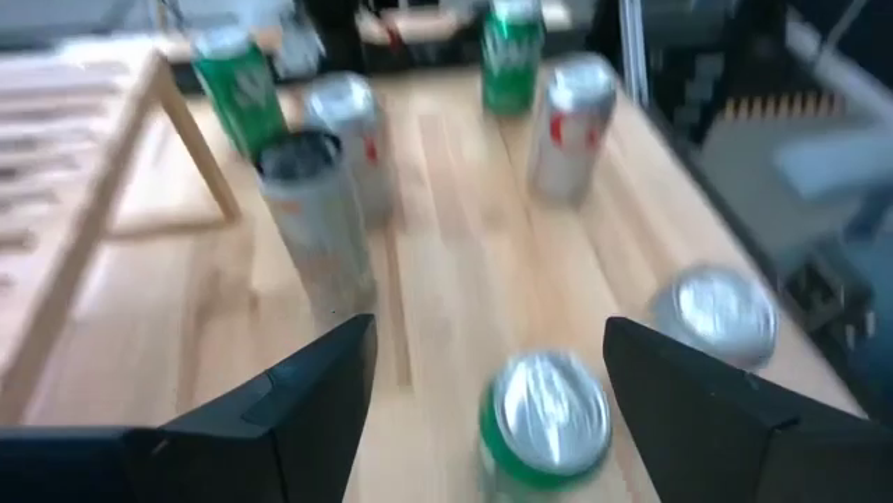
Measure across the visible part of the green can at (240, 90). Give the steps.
Actual size ≈ 6.3 cm
Edges: (213, 104), (271, 75)
Size in the image = √((271 − 213)² + (104 − 75)²) = 65 px
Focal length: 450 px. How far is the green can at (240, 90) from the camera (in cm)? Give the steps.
Depth = focal length × actual size / size in the image = 450 × 6.3 / 65 = 43.6 cm
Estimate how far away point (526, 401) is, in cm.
20.7
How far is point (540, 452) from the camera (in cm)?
19.4
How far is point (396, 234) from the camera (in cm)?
43.5
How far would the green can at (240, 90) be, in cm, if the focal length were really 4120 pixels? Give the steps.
Depth = focal length × actual size / size in the image = 4120 × 6.3 / 65 = 399.3 cm
